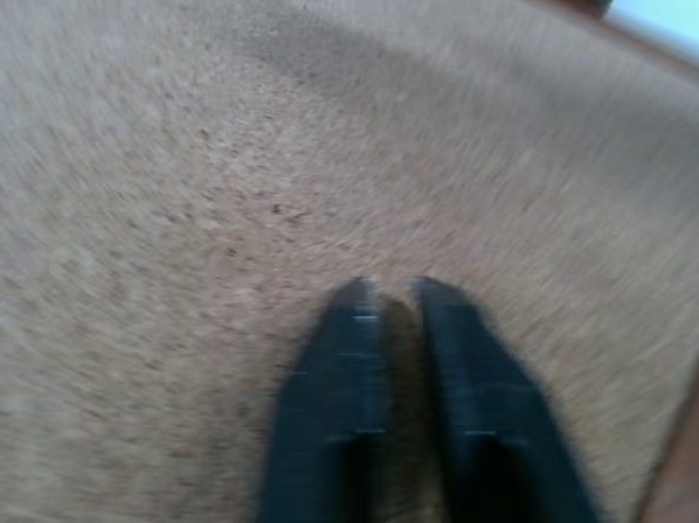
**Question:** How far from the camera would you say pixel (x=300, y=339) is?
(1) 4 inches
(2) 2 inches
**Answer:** (1) 4 inches

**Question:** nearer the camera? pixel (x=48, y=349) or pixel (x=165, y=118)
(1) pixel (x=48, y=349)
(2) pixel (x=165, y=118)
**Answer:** (1) pixel (x=48, y=349)

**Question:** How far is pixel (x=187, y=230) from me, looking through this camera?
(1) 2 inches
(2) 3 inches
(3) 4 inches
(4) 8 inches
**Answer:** (3) 4 inches

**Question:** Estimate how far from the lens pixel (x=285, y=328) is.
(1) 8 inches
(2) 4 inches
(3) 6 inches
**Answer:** (2) 4 inches

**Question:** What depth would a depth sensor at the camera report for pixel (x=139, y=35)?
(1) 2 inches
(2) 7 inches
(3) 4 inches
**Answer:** (2) 7 inches

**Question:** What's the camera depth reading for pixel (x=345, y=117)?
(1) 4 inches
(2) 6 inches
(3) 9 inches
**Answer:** (2) 6 inches

